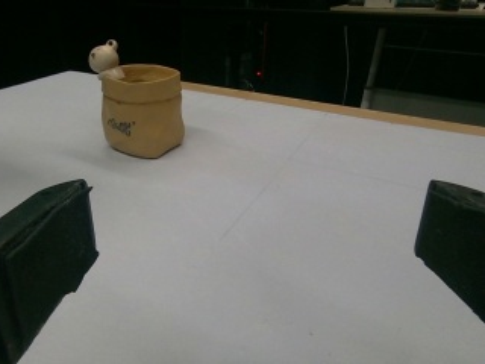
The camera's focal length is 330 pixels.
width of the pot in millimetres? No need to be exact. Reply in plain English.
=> Close to 78 millimeters.
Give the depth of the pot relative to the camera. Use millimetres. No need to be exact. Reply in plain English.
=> Looks like 304 millimeters.
